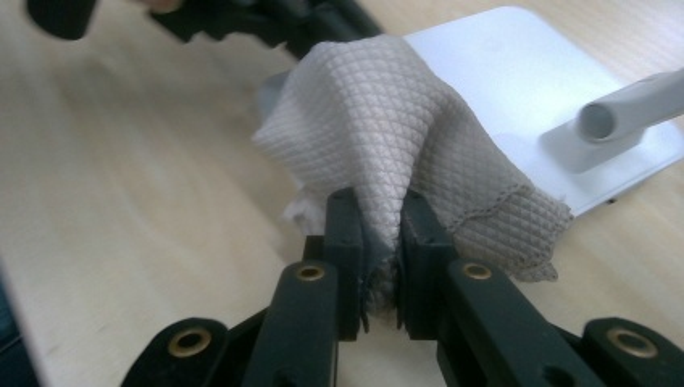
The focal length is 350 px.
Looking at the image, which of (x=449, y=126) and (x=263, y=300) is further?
(x=263, y=300)

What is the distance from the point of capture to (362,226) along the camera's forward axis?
8.6 cm

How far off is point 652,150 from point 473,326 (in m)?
0.156

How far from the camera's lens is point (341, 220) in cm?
8.1

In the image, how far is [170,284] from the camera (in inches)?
5.12

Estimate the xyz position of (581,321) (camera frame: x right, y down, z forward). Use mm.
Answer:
(93, 50, 135)

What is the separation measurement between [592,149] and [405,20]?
131mm

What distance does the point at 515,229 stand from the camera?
9.3 centimetres

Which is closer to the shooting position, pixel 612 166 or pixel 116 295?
pixel 116 295

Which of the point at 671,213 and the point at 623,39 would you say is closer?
the point at 671,213

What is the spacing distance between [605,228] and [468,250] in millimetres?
96

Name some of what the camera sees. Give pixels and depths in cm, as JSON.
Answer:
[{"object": "beige textured cloth", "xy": [396, 121], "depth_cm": 8.3}]

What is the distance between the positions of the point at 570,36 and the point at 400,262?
0.723ft

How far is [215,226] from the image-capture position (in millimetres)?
142

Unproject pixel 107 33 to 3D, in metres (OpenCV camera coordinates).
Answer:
(-0.128, -0.088, 0.190)

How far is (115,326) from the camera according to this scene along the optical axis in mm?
122

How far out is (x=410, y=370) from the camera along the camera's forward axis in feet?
0.404

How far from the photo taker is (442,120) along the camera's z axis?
0.089 meters
